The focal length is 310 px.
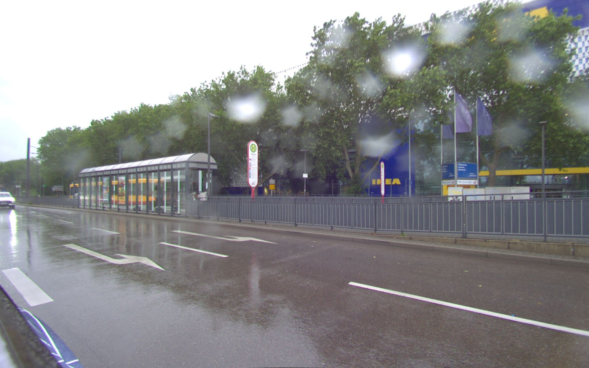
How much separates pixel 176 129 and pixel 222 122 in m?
6.26

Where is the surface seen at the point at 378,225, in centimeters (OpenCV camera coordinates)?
(238, 112, 819)

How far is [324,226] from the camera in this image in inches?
371

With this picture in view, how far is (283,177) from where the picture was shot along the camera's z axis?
252 feet

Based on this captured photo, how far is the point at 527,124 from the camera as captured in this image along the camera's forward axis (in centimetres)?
2836

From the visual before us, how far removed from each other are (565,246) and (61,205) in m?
35.0

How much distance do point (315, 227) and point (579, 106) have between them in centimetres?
2836

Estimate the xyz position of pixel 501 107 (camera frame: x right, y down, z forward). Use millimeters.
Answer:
(20417, -7065, 29588)

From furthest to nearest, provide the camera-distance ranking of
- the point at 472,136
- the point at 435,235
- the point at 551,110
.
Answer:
the point at 472,136 > the point at 551,110 > the point at 435,235

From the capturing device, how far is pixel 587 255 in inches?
215

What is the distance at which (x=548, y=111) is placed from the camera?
2633cm

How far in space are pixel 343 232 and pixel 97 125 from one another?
65262 mm

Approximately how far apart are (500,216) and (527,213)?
1.50 ft

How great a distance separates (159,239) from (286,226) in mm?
9105

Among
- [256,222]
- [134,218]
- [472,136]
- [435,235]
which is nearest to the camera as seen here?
[435,235]

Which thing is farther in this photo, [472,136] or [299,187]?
[299,187]

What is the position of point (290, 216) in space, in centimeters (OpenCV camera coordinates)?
(2, 109, 1021)

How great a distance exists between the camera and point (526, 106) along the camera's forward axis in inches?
1064

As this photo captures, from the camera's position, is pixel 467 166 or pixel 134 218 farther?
pixel 467 166

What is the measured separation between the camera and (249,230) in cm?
1060

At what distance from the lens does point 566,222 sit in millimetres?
5824

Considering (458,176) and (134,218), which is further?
(458,176)

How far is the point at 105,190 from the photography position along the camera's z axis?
21.4 meters
